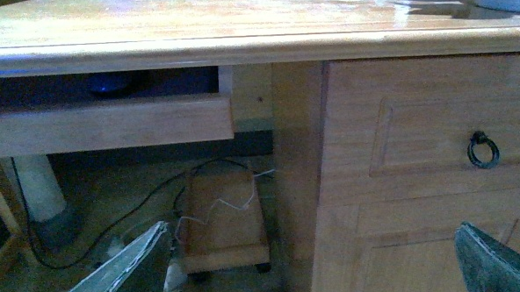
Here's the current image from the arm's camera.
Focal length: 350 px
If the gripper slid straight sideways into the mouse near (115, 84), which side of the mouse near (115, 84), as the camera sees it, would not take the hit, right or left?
Left.
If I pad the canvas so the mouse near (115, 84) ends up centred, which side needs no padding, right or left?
Right.
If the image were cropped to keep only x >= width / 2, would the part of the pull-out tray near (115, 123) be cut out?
Yes.
